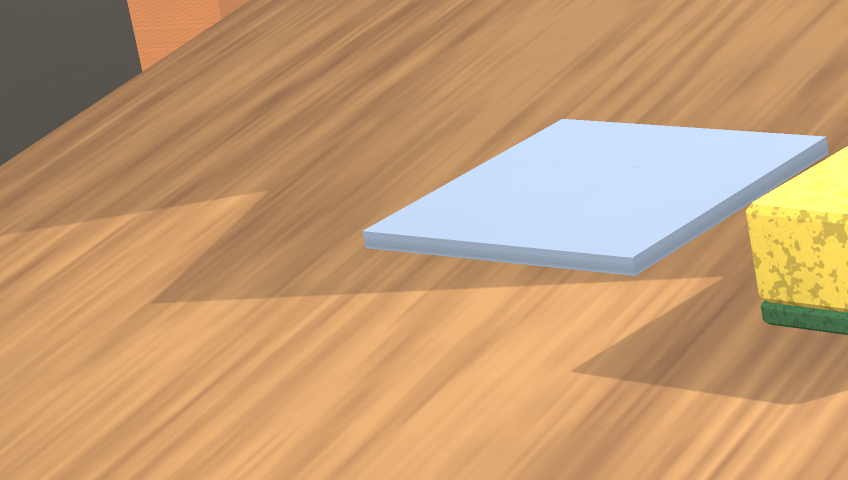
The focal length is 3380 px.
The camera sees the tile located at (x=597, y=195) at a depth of 100.7 centimeters.
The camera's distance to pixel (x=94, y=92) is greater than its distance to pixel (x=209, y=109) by 317.1 centimeters.
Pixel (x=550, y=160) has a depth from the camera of 104.7 centimeters.
